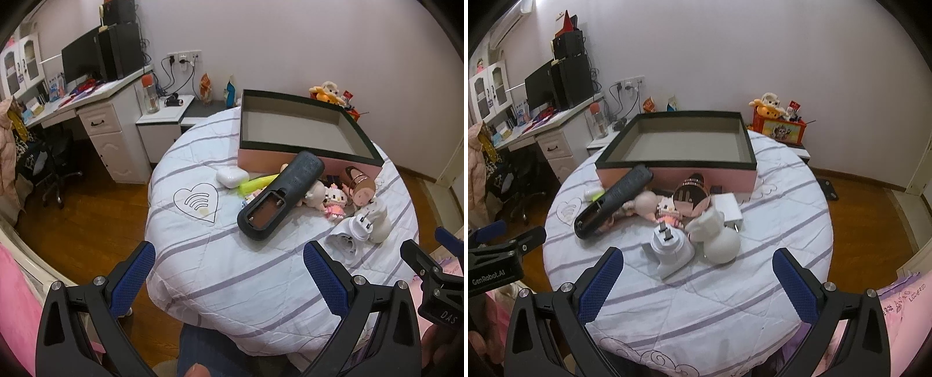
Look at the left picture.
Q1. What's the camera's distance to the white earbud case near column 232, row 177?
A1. approximately 26 cm

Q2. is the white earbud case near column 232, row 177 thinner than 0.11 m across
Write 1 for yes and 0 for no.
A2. 1

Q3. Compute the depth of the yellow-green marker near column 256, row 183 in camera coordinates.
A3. approximately 26 cm

